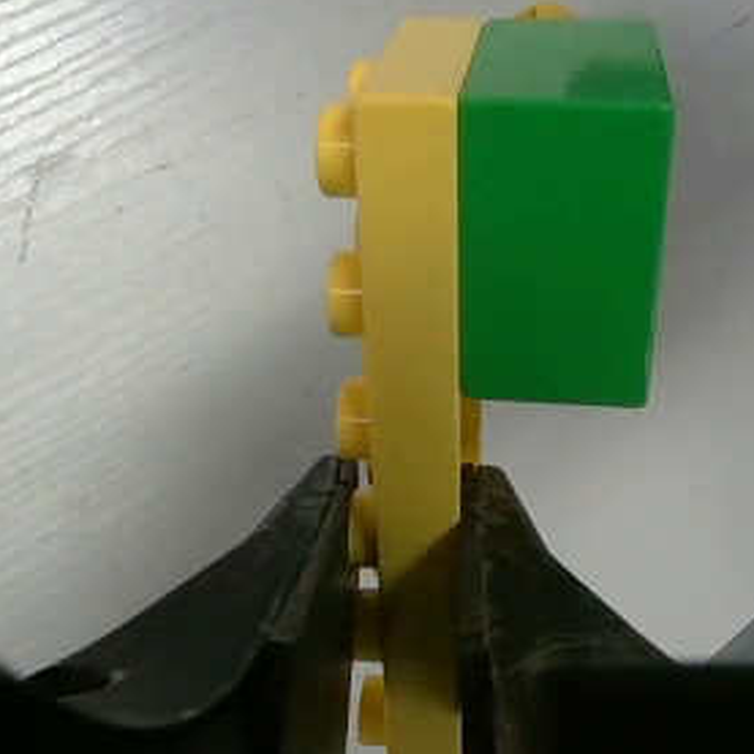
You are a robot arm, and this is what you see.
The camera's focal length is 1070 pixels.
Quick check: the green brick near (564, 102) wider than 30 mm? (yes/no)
no
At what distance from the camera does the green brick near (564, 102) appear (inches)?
approximately 3.7 in
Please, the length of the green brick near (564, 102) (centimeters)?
approximately 4.1 cm
